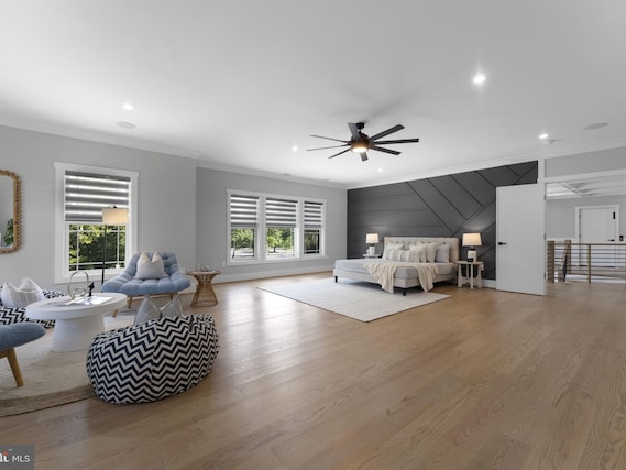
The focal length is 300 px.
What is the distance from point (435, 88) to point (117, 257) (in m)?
5.39

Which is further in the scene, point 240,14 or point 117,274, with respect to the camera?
point 117,274

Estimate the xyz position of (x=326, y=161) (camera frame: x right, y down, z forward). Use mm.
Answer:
(279, -1578, 6336)

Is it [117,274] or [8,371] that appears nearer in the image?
[8,371]

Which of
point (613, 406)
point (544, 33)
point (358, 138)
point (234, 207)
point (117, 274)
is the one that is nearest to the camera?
point (613, 406)

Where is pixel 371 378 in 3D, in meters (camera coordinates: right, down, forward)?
(0.45, 1.12, 2.32)

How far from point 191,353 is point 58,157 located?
4.25 meters

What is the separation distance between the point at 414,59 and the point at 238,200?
208 inches

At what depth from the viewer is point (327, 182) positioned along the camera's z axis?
8.82 metres

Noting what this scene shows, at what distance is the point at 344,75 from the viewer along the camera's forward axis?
9.76 ft

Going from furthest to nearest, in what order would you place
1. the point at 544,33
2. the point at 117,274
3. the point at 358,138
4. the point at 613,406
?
1. the point at 117,274
2. the point at 358,138
3. the point at 544,33
4. the point at 613,406

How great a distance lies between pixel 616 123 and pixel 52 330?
25.6ft

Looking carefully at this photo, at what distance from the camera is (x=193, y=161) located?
228 inches

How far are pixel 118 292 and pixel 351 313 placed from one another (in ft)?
10.3

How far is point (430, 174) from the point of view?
23.9 feet

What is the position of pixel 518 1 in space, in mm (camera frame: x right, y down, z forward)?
(1396, -1583, 2020)

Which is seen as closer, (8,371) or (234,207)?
(8,371)

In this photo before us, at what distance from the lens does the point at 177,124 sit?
170 inches

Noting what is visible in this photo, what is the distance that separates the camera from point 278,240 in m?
8.05

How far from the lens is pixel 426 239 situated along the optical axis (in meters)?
7.30

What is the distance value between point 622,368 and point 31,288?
6034 millimetres

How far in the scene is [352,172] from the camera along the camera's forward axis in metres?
7.45

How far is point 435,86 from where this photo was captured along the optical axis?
10.4 feet
